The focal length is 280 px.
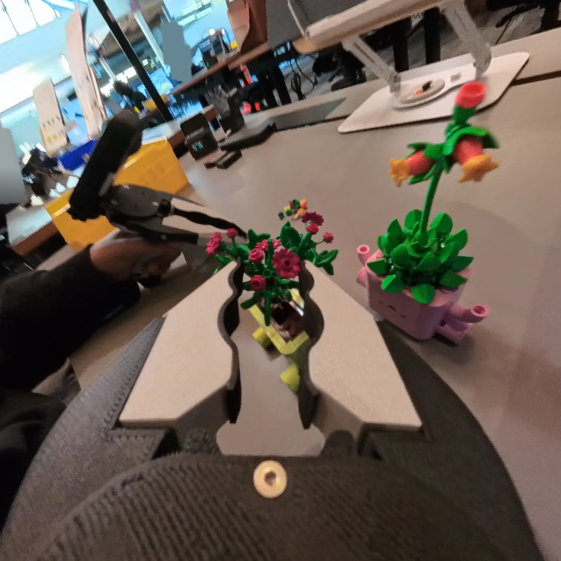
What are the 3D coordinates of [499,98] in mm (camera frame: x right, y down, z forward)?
(268, -224, 356)

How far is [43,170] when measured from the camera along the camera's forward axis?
110.3 centimetres

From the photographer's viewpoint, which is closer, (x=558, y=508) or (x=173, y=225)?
(x=558, y=508)

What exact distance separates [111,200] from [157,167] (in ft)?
1.141

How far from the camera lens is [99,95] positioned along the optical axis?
1159 mm

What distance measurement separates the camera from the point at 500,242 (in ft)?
0.696

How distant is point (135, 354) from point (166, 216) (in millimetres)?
301

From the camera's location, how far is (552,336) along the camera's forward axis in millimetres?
157

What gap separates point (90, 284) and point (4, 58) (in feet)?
22.214

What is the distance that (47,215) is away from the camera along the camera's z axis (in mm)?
845

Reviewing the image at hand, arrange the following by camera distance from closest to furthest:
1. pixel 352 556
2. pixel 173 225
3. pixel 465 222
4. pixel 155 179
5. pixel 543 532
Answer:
1. pixel 352 556
2. pixel 543 532
3. pixel 465 222
4. pixel 173 225
5. pixel 155 179

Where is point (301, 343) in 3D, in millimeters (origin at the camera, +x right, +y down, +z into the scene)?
(12, 38, 165)

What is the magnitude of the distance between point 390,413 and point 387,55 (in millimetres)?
4204

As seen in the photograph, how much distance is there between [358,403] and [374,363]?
0.048ft

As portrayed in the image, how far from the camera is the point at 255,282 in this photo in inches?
5.34

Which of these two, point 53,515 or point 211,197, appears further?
point 211,197

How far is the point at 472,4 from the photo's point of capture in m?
2.975

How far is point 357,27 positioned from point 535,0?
1.878m

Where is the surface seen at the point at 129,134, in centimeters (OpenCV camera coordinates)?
(-14.0, -13.4, 25.4)

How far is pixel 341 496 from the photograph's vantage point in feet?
0.155

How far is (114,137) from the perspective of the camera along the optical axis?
0.253 meters

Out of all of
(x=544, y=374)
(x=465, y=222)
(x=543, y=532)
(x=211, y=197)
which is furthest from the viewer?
(x=211, y=197)

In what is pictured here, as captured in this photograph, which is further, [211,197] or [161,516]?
[211,197]
